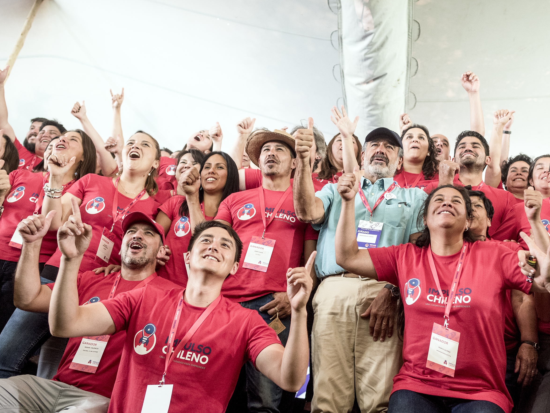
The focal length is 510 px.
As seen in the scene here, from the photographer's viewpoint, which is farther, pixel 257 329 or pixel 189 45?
pixel 189 45

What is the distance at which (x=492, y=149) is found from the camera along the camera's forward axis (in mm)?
3376

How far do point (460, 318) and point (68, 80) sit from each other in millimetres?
6367

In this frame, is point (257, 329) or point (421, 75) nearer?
point (257, 329)

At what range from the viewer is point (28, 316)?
2710 mm

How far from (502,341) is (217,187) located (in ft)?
6.70

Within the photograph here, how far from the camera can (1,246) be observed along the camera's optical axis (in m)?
3.20

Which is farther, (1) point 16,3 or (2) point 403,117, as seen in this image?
(1) point 16,3

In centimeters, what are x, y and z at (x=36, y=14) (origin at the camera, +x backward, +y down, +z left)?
(-635, -225, 274)

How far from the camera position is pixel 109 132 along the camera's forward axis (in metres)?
7.56

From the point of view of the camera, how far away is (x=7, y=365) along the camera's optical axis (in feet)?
8.68

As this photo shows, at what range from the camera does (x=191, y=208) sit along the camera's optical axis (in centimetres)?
327

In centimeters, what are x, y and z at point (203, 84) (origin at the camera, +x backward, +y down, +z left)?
(-631, -148, 84)

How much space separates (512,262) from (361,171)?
44.5 inches

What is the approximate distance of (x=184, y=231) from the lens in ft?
10.3

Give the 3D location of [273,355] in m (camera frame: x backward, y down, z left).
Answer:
(-2.10, 0.59, 0.00)

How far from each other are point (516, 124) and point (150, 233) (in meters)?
4.19

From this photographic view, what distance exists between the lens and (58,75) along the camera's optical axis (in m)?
7.00

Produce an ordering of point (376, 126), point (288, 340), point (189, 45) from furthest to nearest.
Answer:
point (189, 45), point (376, 126), point (288, 340)

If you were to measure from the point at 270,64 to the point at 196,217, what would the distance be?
9.81ft

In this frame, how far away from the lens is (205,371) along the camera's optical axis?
216cm

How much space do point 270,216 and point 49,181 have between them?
4.86ft

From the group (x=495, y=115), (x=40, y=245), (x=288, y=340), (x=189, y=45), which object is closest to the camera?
(x=288, y=340)
